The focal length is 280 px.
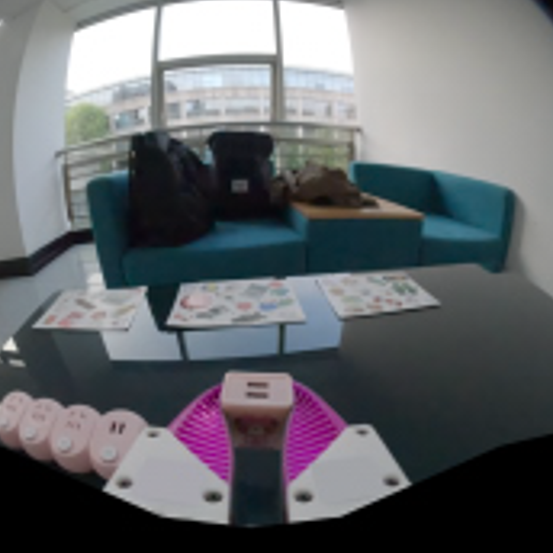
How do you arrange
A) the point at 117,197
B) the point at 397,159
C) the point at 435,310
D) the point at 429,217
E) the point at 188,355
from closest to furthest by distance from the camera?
the point at 188,355
the point at 435,310
the point at 117,197
the point at 429,217
the point at 397,159

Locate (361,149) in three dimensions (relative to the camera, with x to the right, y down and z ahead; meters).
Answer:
(0.890, -1.278, 2.565)

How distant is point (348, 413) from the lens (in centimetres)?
25.8

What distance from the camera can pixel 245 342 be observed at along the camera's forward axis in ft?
1.221

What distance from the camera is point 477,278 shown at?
22.11 inches

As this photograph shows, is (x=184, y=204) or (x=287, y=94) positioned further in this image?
(x=287, y=94)

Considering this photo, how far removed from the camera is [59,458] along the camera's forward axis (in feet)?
0.466

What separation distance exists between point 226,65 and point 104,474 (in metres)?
3.149

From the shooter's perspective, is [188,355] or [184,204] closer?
[188,355]

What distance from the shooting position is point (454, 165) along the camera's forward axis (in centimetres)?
136.8

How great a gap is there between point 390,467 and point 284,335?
1.043 ft

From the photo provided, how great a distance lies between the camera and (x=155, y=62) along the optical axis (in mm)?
2066

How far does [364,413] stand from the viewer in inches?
10.08

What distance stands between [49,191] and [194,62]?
1.998 m

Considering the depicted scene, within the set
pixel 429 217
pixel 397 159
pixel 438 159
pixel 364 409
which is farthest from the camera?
pixel 397 159

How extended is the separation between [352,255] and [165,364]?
2.379 ft

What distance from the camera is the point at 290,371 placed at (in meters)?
0.321

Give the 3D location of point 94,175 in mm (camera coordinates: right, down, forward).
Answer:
(-1899, -1080, 2380)

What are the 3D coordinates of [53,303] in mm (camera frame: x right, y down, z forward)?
(-451, 58, 436)

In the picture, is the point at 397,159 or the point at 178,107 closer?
the point at 397,159

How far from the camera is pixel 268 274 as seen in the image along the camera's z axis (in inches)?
34.67

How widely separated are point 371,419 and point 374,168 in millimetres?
1477

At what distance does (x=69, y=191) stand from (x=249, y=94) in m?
2.212
